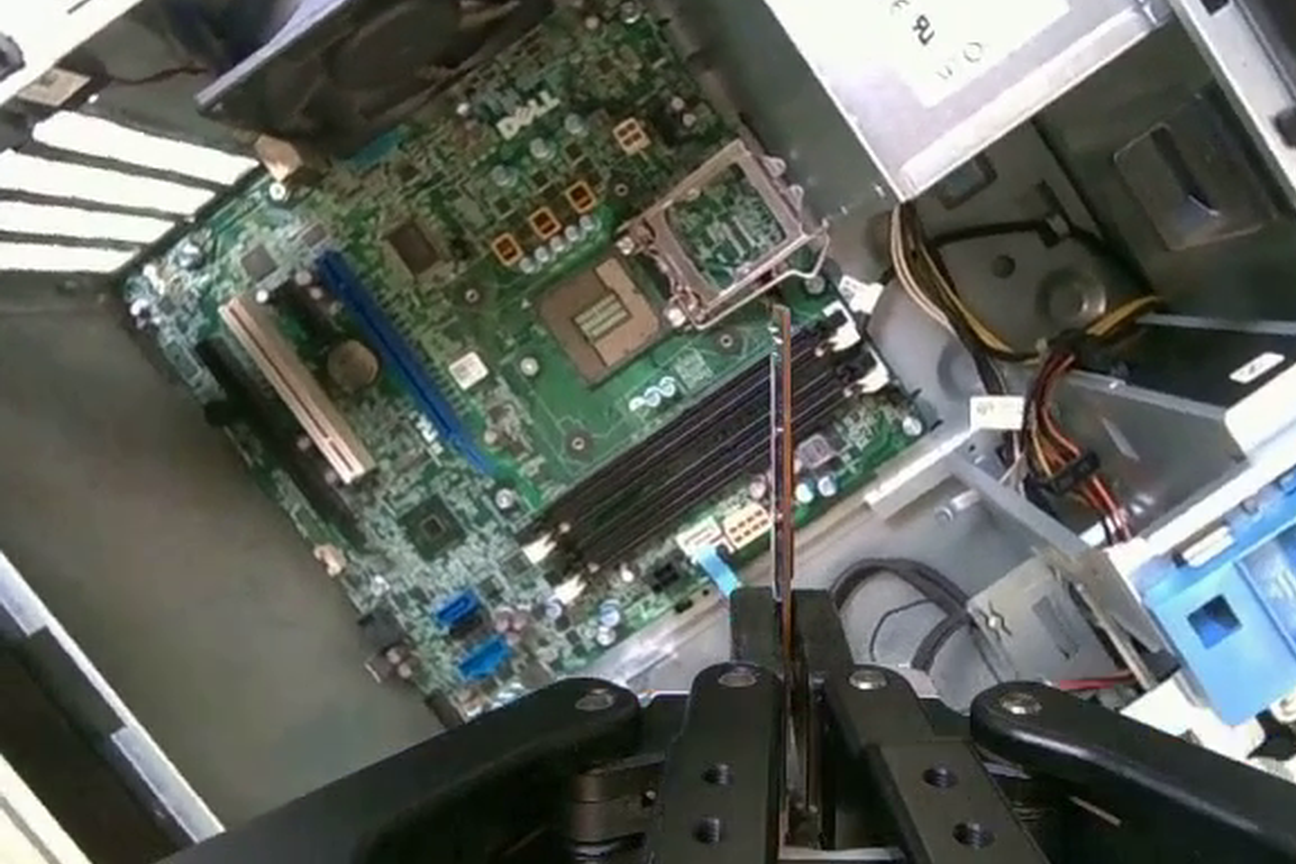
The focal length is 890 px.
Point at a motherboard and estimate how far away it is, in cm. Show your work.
Location: (477, 342)
Endpoints: (294, 521), (788, 184)
Size in the image = sqrt((788 - 294)^2 + (521 - 184)^2) = 598 px
Physical size: about 24.8 cm
Distance from the camera = focal length * physical size / size in the image = 890 * 24.8 / 598 = 36.9 cm
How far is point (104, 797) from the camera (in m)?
0.219
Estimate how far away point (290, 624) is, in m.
0.339
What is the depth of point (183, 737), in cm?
26.4
